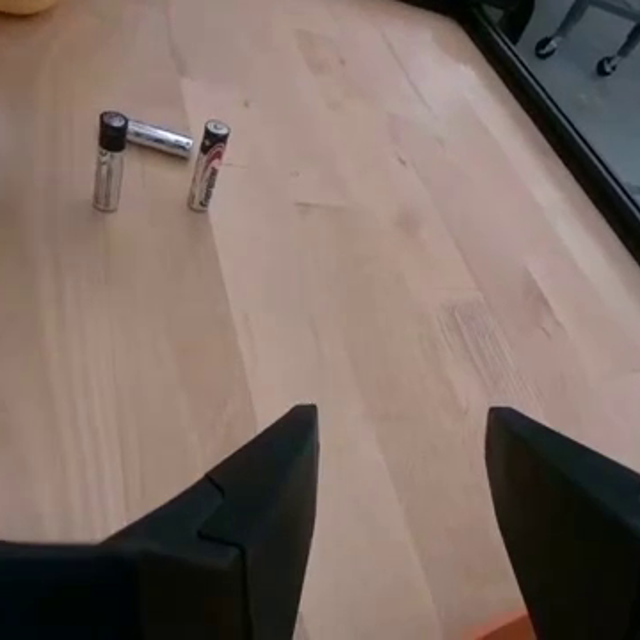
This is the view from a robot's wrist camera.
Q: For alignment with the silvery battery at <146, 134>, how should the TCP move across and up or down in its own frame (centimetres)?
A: Left by 10.5 cm and up by 4.4 cm.
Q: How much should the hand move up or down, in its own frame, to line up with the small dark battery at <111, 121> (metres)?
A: Up by 0.051 m.
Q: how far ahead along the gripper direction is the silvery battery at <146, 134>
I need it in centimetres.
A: 18.0 cm.
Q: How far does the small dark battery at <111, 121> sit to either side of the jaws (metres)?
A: Left by 0.097 m.
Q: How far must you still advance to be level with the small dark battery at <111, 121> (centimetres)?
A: 12.0 cm.
